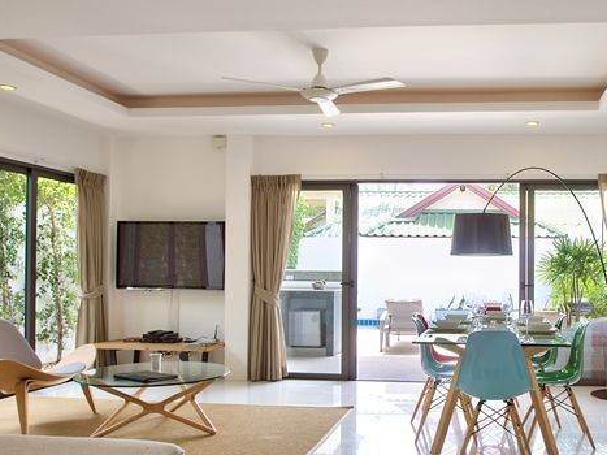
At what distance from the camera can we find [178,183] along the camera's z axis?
289 inches

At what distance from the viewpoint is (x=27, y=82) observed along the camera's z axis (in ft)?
18.3

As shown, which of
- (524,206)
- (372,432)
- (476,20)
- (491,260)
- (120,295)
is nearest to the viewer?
(476,20)

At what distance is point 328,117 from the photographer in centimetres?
596

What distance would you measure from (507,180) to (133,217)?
4.01 meters

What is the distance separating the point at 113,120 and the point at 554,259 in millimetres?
4417

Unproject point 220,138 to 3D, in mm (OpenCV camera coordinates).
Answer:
(-809, -920, 7223)

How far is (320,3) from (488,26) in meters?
1.31

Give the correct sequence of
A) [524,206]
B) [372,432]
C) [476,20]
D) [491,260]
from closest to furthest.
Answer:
[476,20] → [372,432] → [524,206] → [491,260]

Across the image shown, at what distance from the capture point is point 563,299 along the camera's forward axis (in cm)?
611

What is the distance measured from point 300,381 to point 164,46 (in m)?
3.49

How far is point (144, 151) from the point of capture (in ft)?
24.5

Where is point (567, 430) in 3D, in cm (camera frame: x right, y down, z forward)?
(189, 147, 428)

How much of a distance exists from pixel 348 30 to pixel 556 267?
324cm

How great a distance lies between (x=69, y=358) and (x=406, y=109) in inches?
139

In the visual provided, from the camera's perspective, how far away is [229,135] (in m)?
7.00

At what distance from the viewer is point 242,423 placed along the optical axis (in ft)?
16.0

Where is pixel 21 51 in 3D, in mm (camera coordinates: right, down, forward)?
(-1923, -1227, 5218)

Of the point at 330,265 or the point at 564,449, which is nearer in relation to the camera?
the point at 564,449

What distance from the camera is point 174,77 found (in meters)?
5.79

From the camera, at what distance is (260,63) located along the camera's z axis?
5.19 m

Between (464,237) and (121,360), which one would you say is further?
(121,360)
